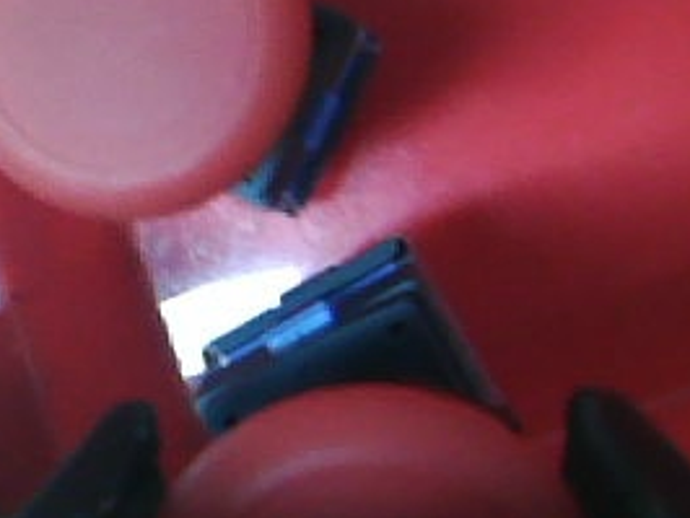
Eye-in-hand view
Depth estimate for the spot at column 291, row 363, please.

Around 116 millimeters.

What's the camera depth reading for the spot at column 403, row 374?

120 millimeters from the camera.

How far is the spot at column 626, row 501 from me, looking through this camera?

Looks like 95 millimeters.

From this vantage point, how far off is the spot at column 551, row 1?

Approximately 201 millimeters.

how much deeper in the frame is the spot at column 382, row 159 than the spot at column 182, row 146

About 74 millimeters.

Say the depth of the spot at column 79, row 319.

That's 192 millimeters.

